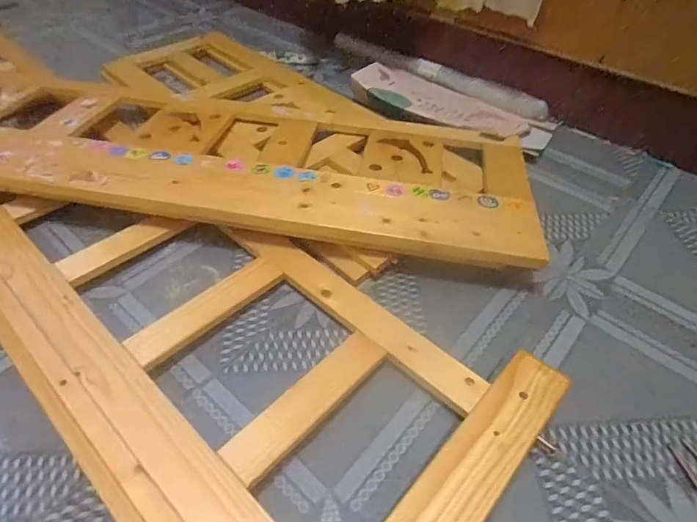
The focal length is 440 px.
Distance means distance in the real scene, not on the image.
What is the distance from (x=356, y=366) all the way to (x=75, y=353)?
37.9cm

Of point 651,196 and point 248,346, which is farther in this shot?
point 651,196

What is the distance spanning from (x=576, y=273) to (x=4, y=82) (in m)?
1.397

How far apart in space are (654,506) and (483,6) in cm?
98.7

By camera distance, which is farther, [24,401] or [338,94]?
[338,94]

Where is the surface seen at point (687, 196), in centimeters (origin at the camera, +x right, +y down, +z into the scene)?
(67.8, -13.0, 88.6)

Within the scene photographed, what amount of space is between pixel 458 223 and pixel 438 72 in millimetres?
637

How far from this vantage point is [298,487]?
543 millimetres

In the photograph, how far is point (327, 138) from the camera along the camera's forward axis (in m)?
0.980

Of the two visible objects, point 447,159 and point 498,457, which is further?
point 447,159

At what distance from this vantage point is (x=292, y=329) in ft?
2.281

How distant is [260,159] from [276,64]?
0.524 meters

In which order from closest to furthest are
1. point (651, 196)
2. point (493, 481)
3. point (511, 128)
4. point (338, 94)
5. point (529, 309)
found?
1. point (493, 481)
2. point (529, 309)
3. point (651, 196)
4. point (511, 128)
5. point (338, 94)

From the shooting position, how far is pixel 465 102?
1.042 metres

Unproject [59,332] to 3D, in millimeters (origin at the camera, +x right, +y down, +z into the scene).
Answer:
(-400, 99, 613)

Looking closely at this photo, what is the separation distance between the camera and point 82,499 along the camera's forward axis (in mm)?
527

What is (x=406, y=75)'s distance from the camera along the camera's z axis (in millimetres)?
1143

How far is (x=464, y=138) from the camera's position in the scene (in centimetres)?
97.7

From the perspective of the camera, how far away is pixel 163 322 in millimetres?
667

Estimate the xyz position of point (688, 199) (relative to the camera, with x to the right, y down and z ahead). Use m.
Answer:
(0.680, -0.122, 0.884)

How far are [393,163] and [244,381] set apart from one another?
1.629 ft

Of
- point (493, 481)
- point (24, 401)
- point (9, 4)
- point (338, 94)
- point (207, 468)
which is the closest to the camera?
point (493, 481)

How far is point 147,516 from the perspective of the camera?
453mm
